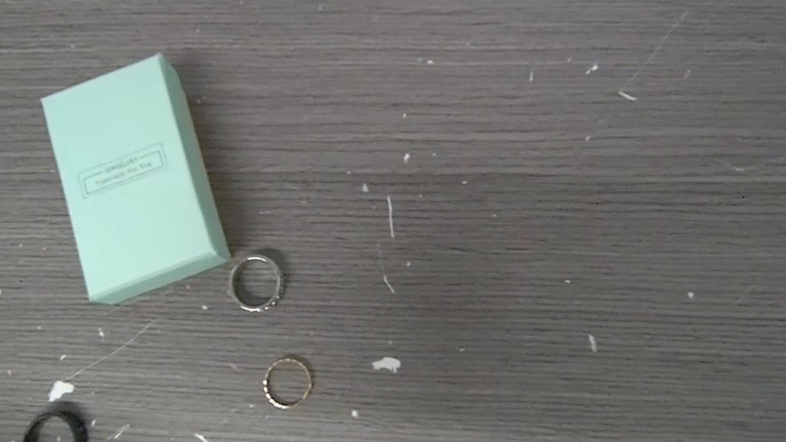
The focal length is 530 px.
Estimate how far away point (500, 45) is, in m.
0.226
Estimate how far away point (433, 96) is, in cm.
22.5
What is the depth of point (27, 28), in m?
0.248
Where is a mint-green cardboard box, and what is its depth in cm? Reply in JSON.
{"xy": [139, 201], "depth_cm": 20.1}
